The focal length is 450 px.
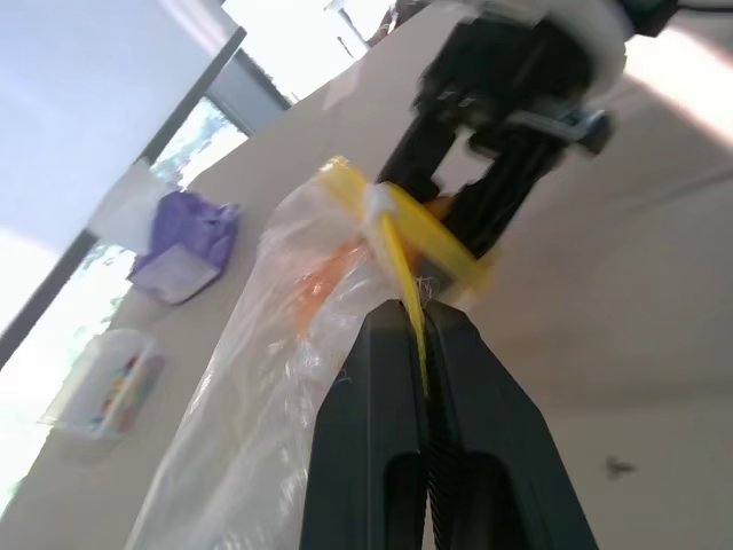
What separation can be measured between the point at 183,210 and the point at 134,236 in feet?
0.18

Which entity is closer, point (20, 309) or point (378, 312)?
point (378, 312)

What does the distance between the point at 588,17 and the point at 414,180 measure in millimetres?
77

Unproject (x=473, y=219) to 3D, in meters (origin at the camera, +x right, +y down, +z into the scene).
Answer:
(0.041, -0.023, 0.172)

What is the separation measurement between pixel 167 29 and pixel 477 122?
1213 mm

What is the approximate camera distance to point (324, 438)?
63mm

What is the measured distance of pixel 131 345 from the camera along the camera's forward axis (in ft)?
1.57

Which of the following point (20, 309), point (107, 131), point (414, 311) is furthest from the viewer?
point (107, 131)

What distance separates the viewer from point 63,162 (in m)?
0.86

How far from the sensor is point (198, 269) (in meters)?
0.47

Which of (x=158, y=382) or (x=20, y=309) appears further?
(x=20, y=309)

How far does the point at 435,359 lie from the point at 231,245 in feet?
1.52

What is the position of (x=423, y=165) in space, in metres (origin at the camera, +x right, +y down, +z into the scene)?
(0.022, -0.045, 0.177)

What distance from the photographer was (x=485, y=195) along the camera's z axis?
170 millimetres

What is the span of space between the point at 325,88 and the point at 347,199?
56.4 cm

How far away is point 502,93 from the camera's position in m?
0.15

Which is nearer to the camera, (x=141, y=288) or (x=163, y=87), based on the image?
(x=141, y=288)

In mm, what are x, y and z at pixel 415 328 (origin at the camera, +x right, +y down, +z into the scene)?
(9, 9, 83)

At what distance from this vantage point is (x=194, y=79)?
1.14 meters

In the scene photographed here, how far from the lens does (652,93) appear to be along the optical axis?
0.23 metres

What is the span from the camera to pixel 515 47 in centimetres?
14.8

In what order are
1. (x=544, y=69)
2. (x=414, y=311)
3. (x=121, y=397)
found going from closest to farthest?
(x=414, y=311) < (x=544, y=69) < (x=121, y=397)
